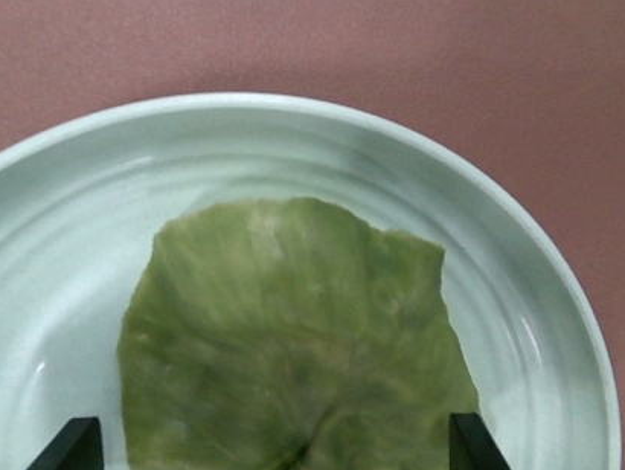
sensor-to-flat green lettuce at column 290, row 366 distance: 14 cm.
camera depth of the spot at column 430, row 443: 16 cm.
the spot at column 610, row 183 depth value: 17 cm.
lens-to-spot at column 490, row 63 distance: 16 cm.
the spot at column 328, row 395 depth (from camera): 15 cm.
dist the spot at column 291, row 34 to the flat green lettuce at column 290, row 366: 8 cm.
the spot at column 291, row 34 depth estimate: 15 cm.
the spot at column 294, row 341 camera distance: 14 cm.
